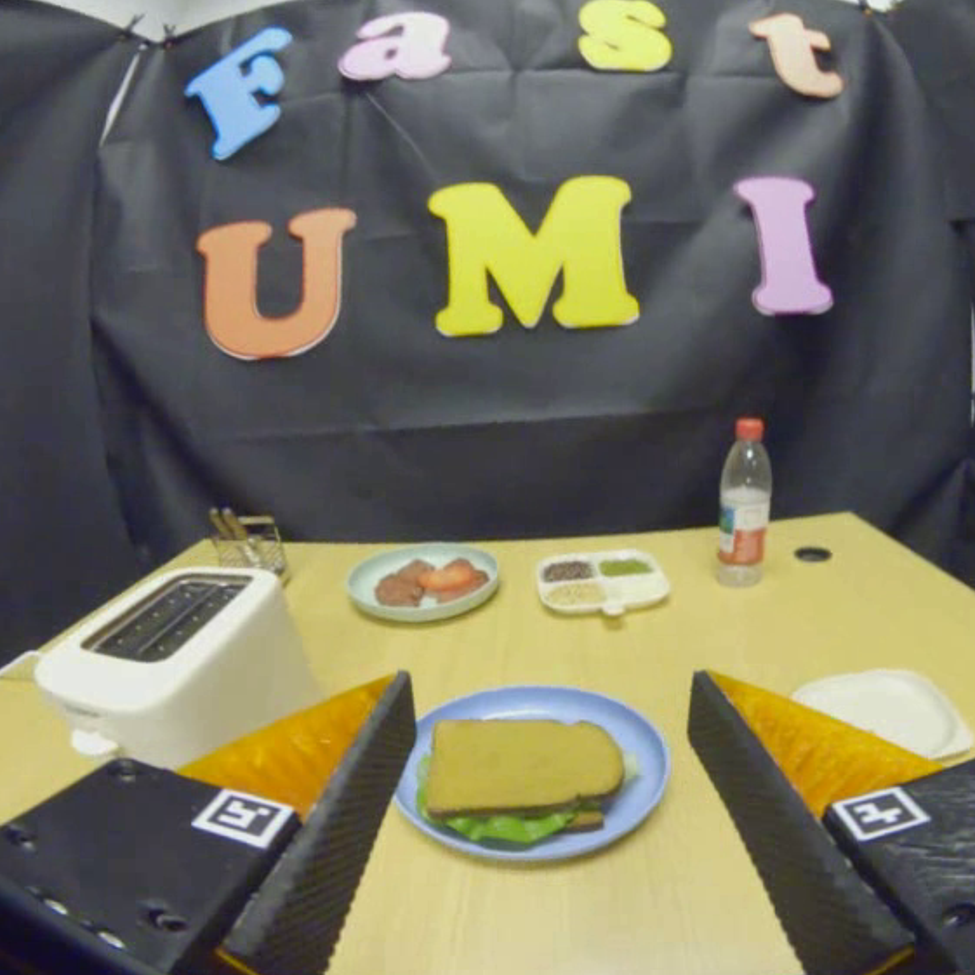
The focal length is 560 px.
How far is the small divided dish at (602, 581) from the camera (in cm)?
71.4
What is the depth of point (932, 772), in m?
0.066
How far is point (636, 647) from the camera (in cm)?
54.6
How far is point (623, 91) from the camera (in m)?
0.871
